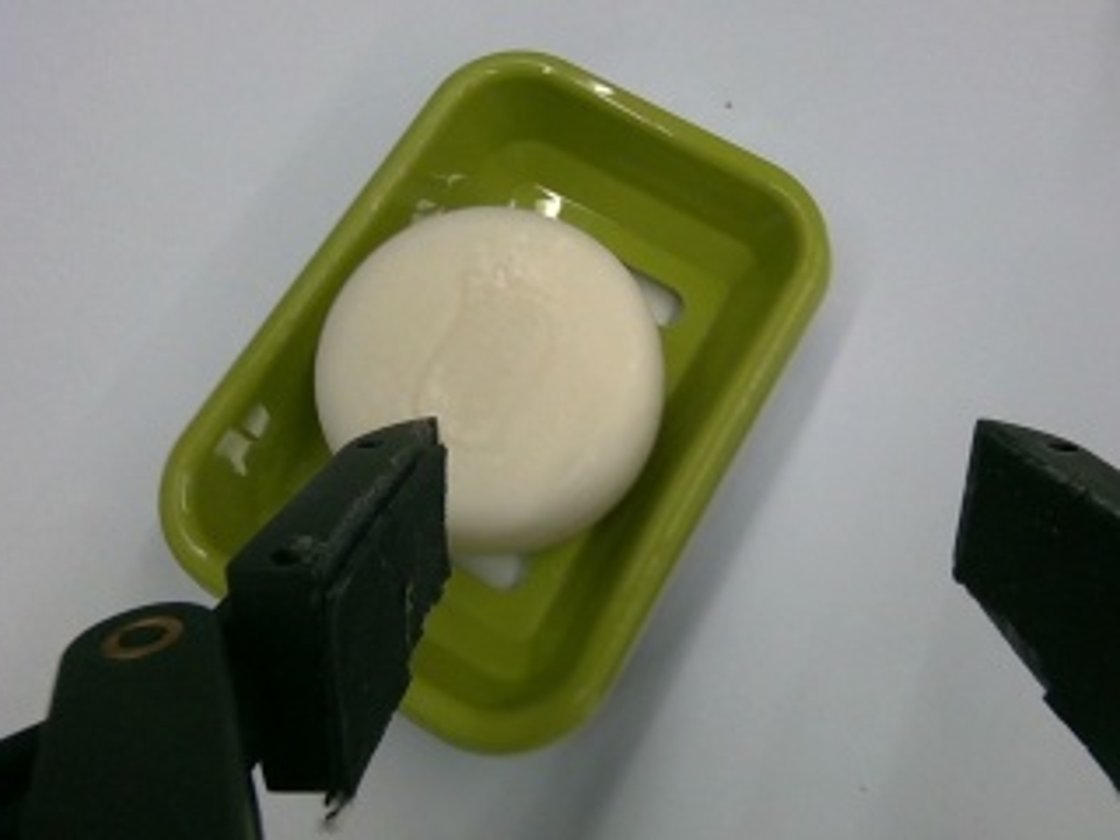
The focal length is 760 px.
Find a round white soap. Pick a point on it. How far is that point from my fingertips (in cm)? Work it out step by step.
Where the fingertips would meet: pixel (702, 470), depth ≈ 11.4 cm
Round white soap: pixel (491, 330), depth ≈ 14.2 cm
Forward = object depth - fingertip depth = 14.2 - 11.4 = 2.8 cm
Right of the fingertips ≈ -3.7 cm
Down from the fingertips ≈ -2.4 cm
Distance = √(forward² + right² + down²) = √(2.8² + (-3.7)² + (-2.4)²) = 5.2 cm
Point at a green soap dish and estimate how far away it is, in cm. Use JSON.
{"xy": [530, 138], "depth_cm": 18.4}
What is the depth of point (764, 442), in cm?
18.4
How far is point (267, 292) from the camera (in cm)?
19.3
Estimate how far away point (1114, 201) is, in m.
0.20
